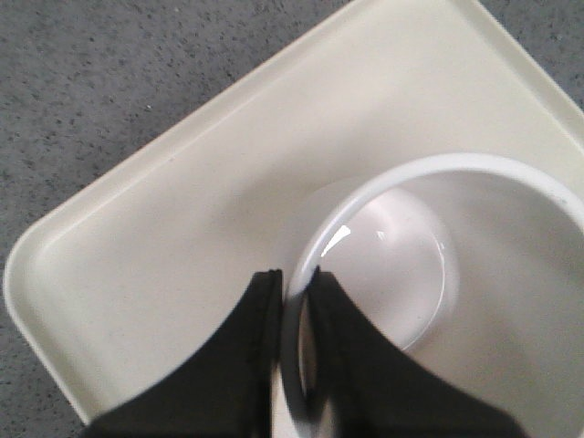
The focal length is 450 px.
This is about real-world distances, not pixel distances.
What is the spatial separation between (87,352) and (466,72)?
261 mm

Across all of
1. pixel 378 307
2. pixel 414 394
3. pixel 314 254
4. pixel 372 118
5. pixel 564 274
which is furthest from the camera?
pixel 372 118

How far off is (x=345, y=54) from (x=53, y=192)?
0.595 ft

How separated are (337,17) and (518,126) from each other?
12.4cm

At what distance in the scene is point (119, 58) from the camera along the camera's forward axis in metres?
0.260

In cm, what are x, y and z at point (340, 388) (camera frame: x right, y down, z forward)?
(0.8, 3.0, 7.2)

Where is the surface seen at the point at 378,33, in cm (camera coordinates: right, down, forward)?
(5.1, -10.0, 27.1)

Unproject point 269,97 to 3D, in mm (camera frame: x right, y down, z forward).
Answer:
(-13, -58, 257)

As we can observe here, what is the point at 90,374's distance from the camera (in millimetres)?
224

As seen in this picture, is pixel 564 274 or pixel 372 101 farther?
pixel 372 101

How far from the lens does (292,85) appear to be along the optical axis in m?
0.260

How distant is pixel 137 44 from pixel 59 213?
10.7 cm

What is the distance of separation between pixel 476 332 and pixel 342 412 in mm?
118

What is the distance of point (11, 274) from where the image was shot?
0.222m

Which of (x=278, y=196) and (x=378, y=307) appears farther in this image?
(x=278, y=196)

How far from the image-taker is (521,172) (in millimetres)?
115

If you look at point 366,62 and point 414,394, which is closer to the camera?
point 414,394

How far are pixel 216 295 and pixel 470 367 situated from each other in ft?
0.417

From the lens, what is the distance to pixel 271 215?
0.246 meters

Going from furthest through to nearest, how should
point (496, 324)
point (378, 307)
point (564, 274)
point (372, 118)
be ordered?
point (372, 118)
point (378, 307)
point (496, 324)
point (564, 274)

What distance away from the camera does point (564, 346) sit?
0.139 metres

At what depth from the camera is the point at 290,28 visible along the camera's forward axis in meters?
0.270

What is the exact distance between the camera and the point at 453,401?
6.5 centimetres
